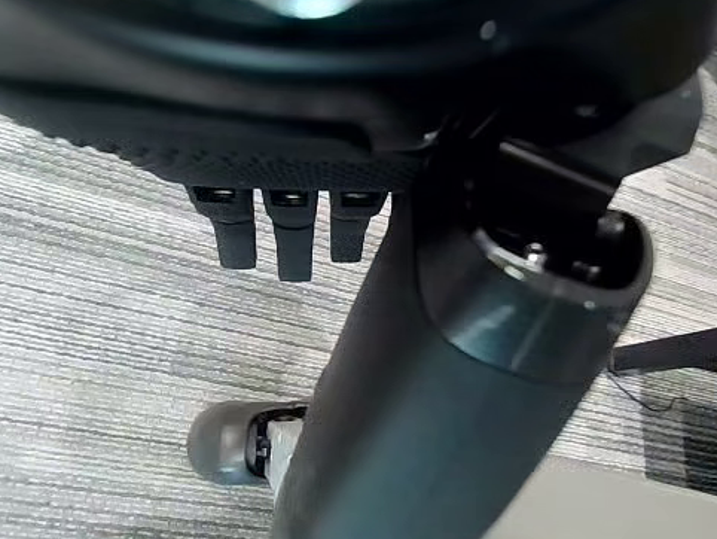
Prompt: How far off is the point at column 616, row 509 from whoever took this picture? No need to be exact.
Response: 9 cm

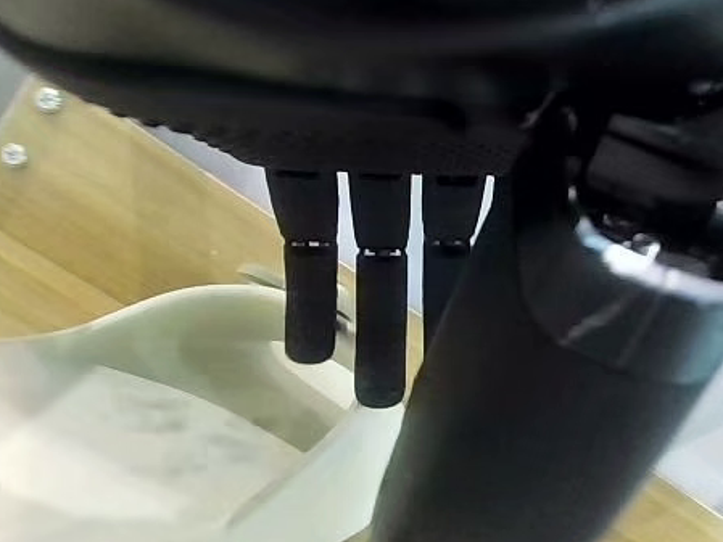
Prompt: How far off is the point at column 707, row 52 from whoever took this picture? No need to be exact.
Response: 5 cm

